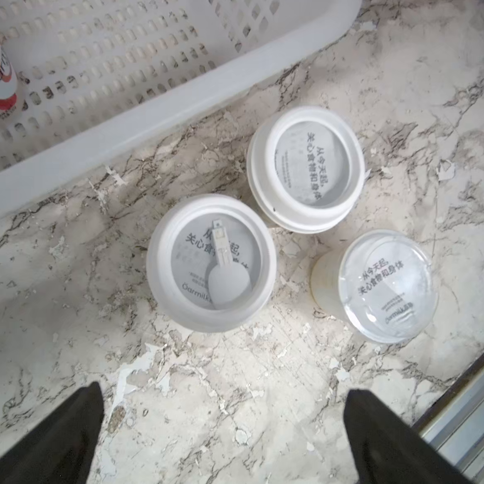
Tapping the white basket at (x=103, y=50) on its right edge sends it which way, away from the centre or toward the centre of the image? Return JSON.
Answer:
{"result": "away from the centre"}
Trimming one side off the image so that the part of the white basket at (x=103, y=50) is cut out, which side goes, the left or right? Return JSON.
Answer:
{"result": "left"}
